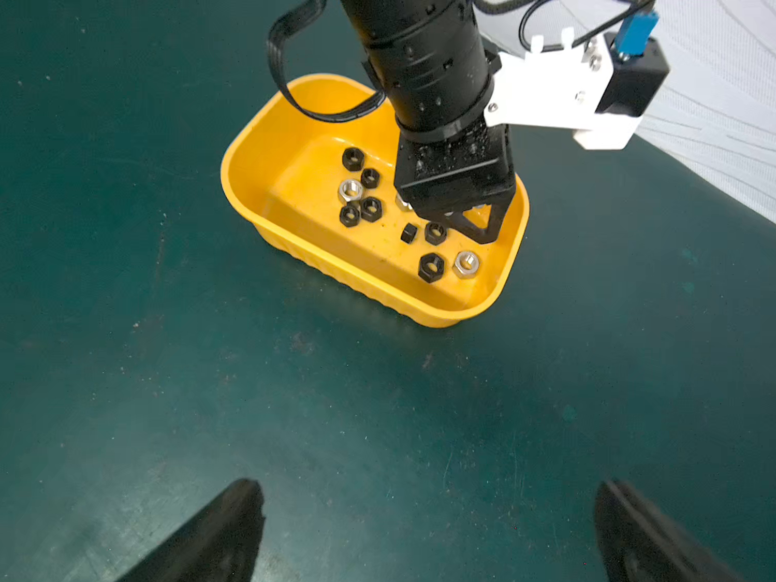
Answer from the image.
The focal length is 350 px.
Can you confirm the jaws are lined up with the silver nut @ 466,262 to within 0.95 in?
No
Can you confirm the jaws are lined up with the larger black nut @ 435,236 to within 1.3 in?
Yes
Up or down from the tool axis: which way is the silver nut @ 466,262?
Go down.
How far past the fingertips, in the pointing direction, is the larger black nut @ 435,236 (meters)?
0.289 m along the approach axis.
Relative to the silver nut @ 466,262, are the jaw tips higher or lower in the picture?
In the picture, the jaw tips appear lower than the silver nut @ 466,262.
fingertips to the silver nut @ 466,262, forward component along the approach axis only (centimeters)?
27.6 cm ahead.
